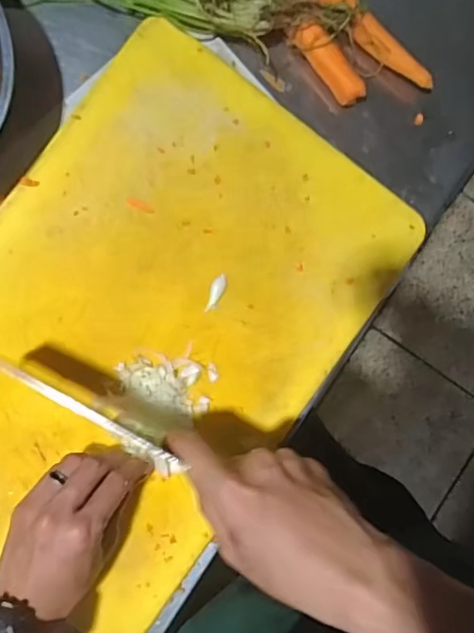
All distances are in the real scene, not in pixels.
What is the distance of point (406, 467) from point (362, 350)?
0.288 m

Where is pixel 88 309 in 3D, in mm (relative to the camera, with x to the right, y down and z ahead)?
(-121, -5, 449)

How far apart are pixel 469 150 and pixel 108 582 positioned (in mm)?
486

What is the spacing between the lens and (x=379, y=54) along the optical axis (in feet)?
1.556

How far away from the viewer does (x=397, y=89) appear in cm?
49.5

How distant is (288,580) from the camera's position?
11.94 inches

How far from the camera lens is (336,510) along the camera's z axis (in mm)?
321

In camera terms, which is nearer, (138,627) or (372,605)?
(372,605)

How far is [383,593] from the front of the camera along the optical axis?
0.292m

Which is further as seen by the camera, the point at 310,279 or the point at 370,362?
the point at 370,362

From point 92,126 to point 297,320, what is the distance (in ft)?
0.763

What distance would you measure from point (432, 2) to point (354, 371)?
35.38 inches

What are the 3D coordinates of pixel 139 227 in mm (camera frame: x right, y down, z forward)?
(-80, -74, 455)

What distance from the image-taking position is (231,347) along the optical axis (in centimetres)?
46.1

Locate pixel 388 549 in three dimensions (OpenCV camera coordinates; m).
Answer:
(0.085, 0.131, 0.309)

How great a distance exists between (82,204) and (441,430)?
1.115 m

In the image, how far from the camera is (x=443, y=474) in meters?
1.291

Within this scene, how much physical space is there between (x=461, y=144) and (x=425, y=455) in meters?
0.956

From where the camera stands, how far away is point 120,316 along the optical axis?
0.451m

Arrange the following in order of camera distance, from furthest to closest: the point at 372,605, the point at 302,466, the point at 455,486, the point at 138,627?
1. the point at 455,486
2. the point at 138,627
3. the point at 302,466
4. the point at 372,605

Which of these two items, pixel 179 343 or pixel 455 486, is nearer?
pixel 179 343

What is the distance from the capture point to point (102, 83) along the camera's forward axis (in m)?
0.457

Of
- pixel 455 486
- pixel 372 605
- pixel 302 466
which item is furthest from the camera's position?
pixel 455 486
